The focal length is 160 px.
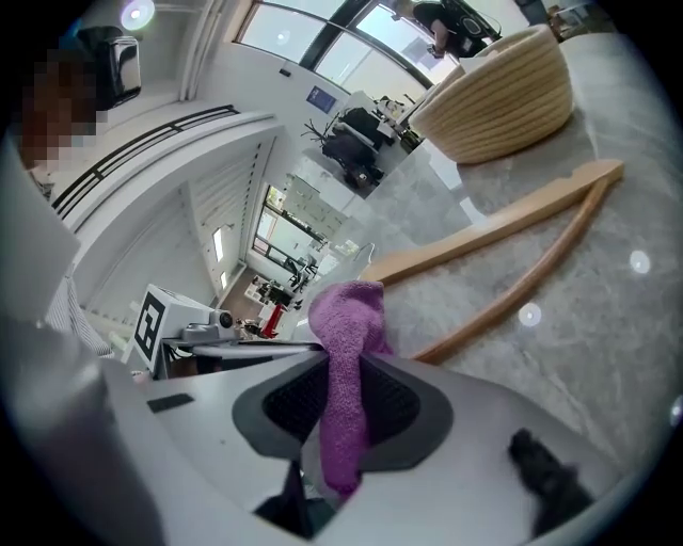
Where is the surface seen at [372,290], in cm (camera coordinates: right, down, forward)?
(2.0, 1.4, 12.0)

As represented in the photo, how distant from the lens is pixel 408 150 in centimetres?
206.9

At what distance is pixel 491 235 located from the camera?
9.1 cm

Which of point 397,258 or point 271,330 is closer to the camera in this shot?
point 397,258

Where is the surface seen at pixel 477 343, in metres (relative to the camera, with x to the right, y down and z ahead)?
(0.077, 0.042, 0.074)

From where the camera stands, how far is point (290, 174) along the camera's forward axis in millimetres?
2597

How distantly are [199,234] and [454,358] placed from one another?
333.0cm

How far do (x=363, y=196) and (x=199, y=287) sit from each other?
4.622 metres

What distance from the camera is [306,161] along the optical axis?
7.707 ft

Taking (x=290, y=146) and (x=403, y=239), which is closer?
(x=403, y=239)

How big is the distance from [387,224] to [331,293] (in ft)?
0.675

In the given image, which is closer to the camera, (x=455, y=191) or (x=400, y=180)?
(x=455, y=191)

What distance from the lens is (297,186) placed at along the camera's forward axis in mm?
2759

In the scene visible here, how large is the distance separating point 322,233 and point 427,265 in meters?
3.574

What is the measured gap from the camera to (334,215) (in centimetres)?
308.5

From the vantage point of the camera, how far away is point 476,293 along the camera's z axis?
0.294 feet

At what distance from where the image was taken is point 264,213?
4.288m

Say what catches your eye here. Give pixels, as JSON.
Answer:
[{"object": "wicker basket", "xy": [502, 101]}]
